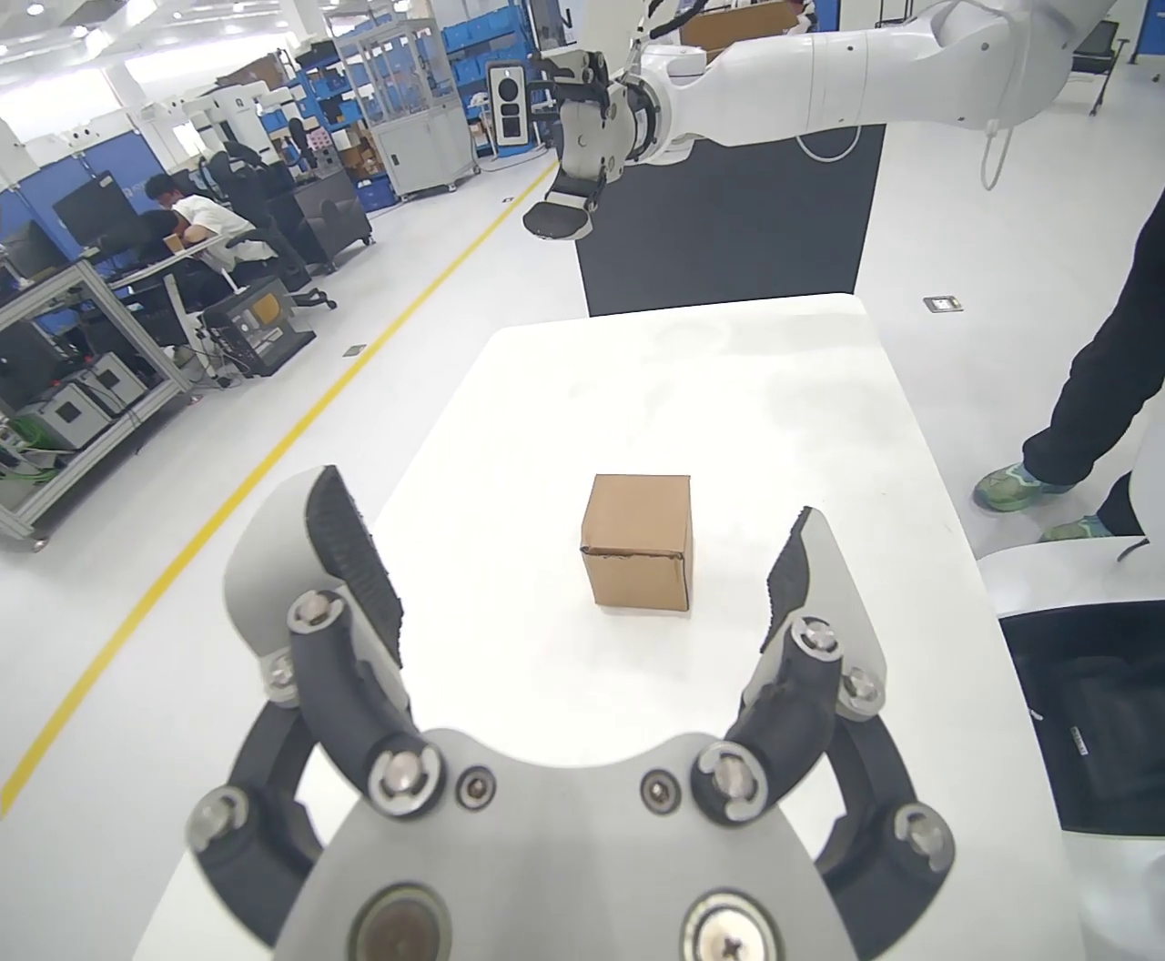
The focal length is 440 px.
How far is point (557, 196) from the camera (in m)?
0.384
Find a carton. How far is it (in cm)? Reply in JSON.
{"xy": [639, 551], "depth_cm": 32.2}
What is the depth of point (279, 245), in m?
2.907
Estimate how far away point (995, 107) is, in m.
0.330
